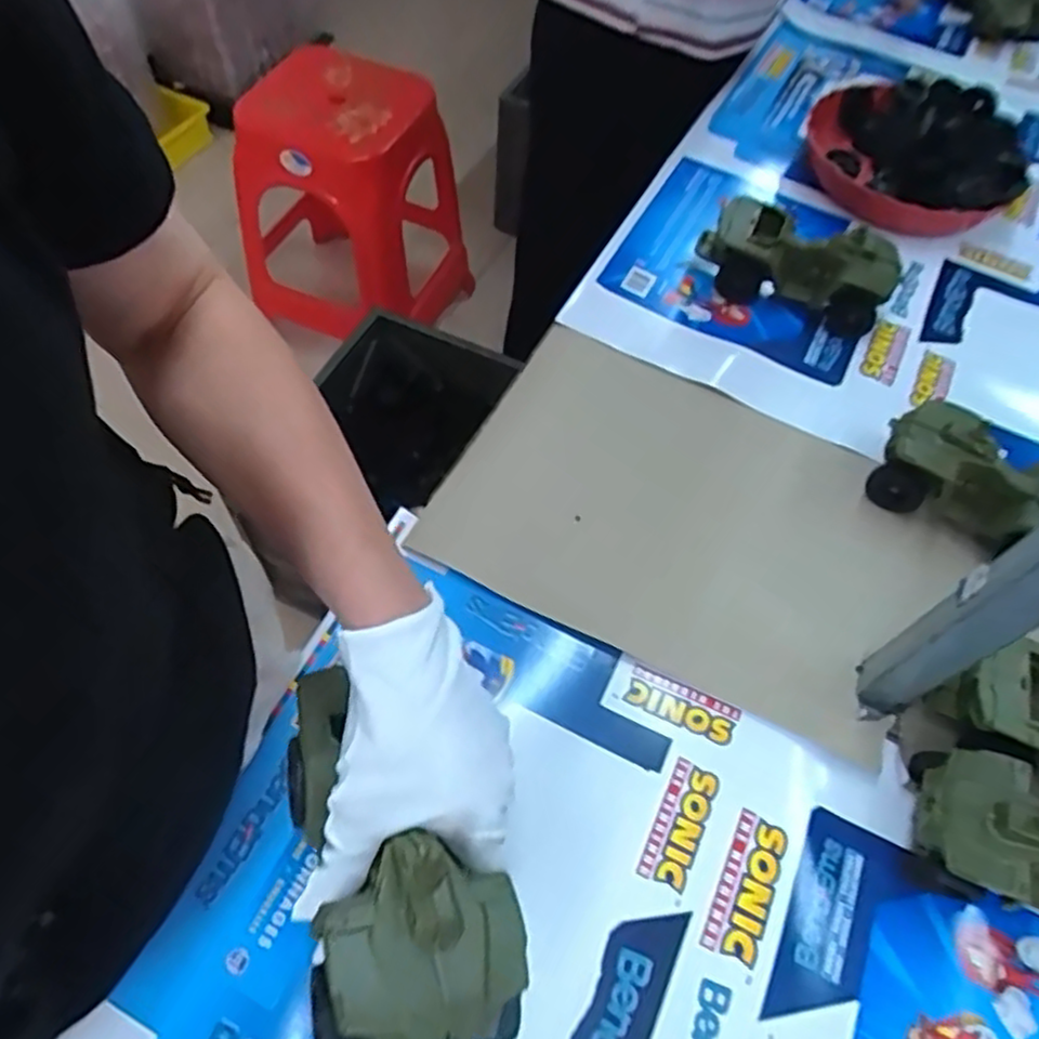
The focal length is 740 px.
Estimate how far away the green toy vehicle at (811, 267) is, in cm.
72.3
